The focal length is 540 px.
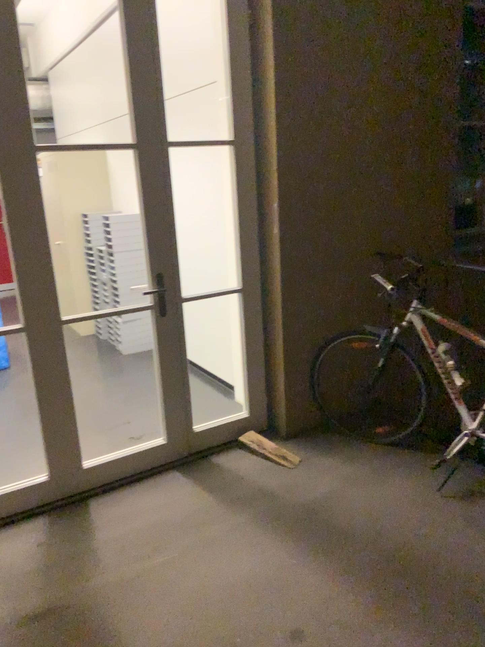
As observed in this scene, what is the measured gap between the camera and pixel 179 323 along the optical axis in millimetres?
2869

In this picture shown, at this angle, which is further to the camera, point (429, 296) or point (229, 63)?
point (429, 296)

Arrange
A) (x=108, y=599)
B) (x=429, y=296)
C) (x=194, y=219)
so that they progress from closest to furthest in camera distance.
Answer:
(x=108, y=599), (x=429, y=296), (x=194, y=219)

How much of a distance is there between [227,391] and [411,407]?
1200 millimetres

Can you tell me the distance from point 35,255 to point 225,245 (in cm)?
151

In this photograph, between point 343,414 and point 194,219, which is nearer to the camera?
point 343,414

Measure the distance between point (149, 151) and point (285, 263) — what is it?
93 centimetres

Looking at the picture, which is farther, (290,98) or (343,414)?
(343,414)

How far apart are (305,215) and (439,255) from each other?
3.79ft

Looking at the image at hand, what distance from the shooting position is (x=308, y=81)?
2.79 meters

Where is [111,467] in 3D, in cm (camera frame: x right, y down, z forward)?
(-68, 79, 280)

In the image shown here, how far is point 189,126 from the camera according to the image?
3.91 meters

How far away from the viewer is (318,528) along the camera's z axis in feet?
7.79

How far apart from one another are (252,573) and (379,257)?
1.99 metres

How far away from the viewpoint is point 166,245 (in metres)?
2.77

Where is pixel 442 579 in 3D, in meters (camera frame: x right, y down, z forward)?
(0.76, 1.00, 2.05)

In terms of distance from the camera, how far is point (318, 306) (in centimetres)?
316

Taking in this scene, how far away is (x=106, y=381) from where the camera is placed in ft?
13.7

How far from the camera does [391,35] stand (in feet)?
10.0

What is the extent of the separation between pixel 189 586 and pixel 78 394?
1910 millimetres

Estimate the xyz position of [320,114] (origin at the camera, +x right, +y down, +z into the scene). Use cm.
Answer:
(43, -109, 290)

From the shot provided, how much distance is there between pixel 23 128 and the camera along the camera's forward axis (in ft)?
7.68

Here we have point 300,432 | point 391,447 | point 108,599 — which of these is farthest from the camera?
point 300,432
